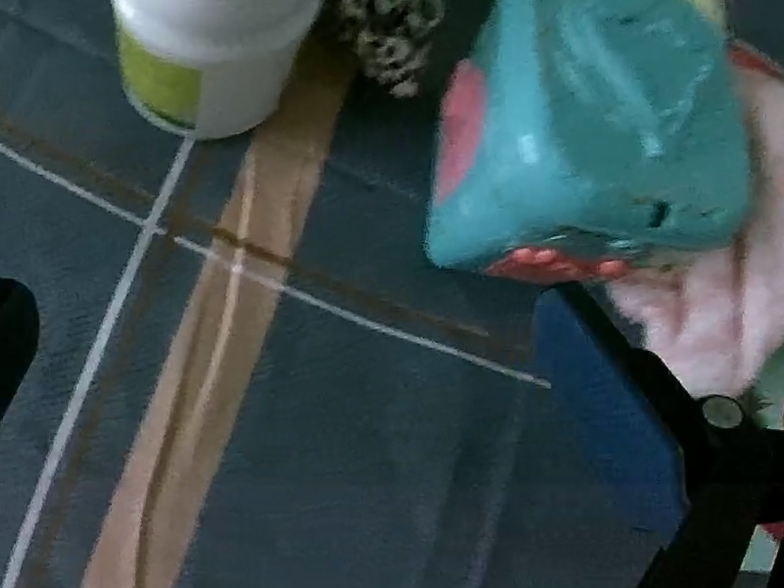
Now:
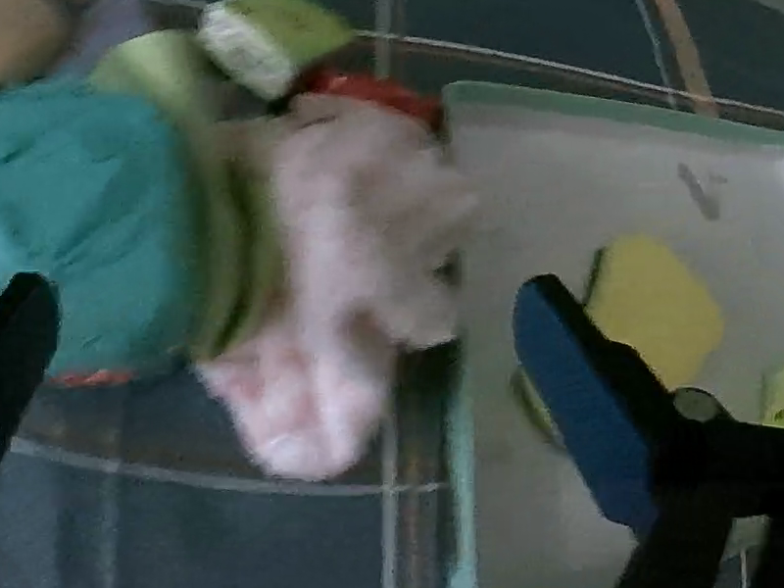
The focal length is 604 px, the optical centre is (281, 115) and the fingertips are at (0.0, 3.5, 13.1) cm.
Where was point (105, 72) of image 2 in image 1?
out of view
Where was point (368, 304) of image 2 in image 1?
out of view
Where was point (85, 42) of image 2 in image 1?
out of view
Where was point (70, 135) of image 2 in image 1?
[666, 18]
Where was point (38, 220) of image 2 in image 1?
[665, 87]
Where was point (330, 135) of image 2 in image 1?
out of view
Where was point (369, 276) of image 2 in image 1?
out of view
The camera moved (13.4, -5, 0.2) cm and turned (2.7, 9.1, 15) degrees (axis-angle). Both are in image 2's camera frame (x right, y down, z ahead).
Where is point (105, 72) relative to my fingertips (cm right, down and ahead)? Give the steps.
Match in image 1: out of view, so can't triangulate
Depth ~ 18.6 cm
Right of the camera ~ -5.6 cm
Down from the camera ~ -1.4 cm
From the fingertips = (right, down, depth) - fingertips = (-5.6, -1.4, 18.6) - (0.0, 3.5, 13.1) = (-5.6, -4.9, 5.5) cm
Between the fingers? no
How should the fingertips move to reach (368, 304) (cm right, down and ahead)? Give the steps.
Match in image 1: out of view, so can't triangulate
Depth ~ 15.4 cm
Right of the camera ~ 2.3 cm
Down from the camera ~ 5.0 cm
From the fingertips = (right, down, depth) - fingertips = (2.3, 5.0, 15.4) - (0.0, 3.5, 13.1) = (2.3, 1.5, 2.3) cm
Between the fingers? no
